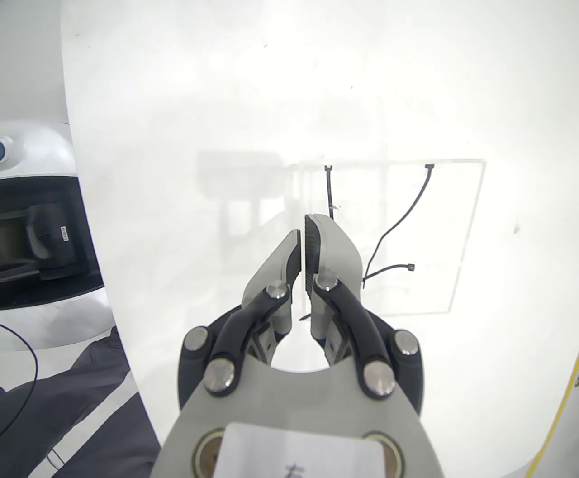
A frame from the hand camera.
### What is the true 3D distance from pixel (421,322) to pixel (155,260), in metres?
about 0.271 metres

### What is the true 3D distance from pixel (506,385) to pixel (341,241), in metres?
about 0.367 metres

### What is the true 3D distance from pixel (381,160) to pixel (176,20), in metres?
about 0.203 metres

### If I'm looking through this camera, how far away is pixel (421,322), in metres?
about 0.229 metres

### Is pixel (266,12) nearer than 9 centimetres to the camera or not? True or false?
false

